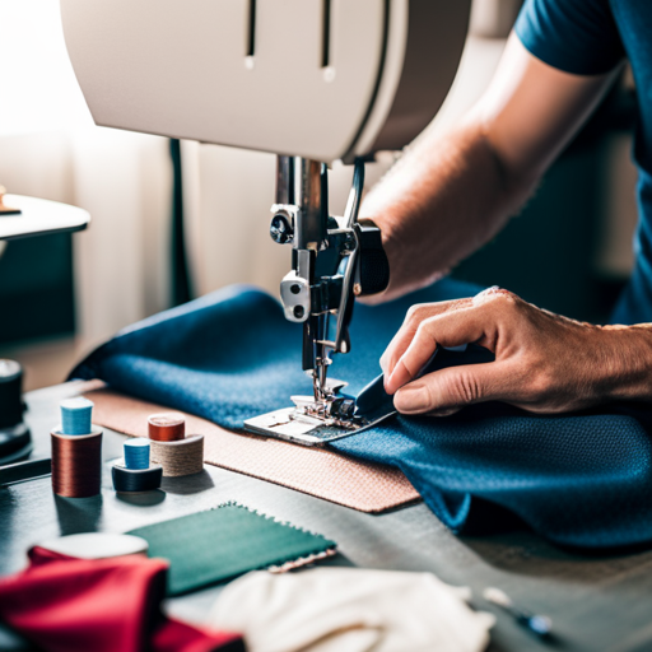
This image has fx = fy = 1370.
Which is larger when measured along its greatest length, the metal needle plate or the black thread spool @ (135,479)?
the metal needle plate

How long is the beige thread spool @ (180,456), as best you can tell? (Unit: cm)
2.9 centimetres

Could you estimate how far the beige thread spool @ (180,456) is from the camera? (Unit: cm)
76.8 centimetres

